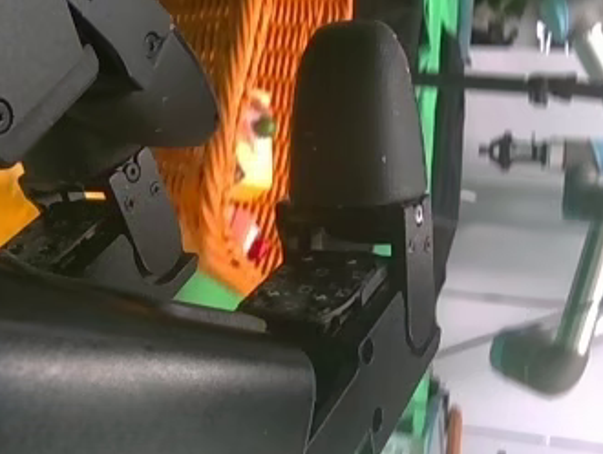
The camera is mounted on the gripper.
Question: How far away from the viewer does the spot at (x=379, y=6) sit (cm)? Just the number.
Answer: 99.6

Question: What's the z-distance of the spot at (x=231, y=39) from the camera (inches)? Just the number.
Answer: 11.5

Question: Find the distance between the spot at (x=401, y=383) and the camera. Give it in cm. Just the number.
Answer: 10.8

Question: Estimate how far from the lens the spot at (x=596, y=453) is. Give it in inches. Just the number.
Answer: 76.6

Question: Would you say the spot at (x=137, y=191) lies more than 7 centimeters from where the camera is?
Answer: yes

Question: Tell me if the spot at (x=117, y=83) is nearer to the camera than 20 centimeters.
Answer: yes

